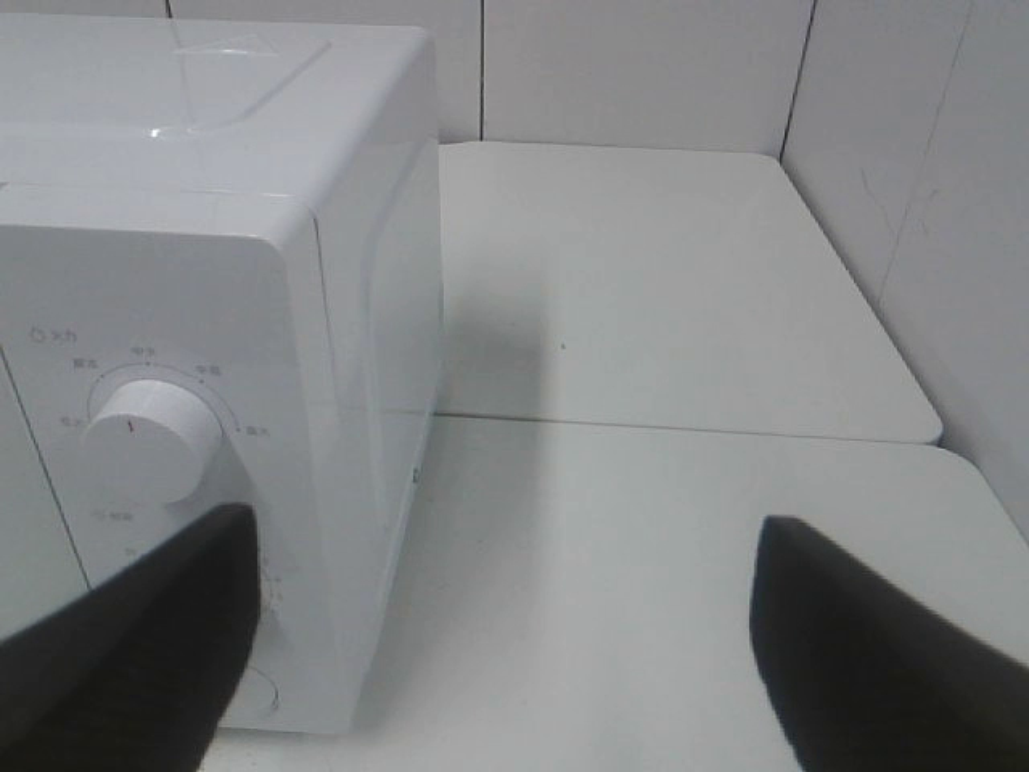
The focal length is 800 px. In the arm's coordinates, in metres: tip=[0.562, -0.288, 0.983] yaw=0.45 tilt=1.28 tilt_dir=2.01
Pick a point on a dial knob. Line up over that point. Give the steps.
Dial knob: at (151, 443)
Going straight down, the gripper lands: below the image
Error right in the image ≈ -0.104 m
Error up in the image ≈ 0.104 m
Image right, in the arm's axes = (cos(yaw), sin(yaw)) = (cos(0.45), sin(0.45)) = (0.900, 0.435)
Image up, in the arm's axes = (-sin(yaw), cos(yaw)) = (-0.435, 0.900)
Move = error right × image right + error up × image up = -0.104 × (0.900, 0.435) + 0.104 × (-0.435, 0.900) = (-0.139, 0.048) m
Goal = tip + move = (0.562, -0.288) + (-0.139, 0.048) = (0.423, -0.240) m
Length of the move = √((-0.139)² + 0.048²) = 0.147 m
Lined up before the move (within 0.02 m)? 0.147 ≥ 0.02, so no
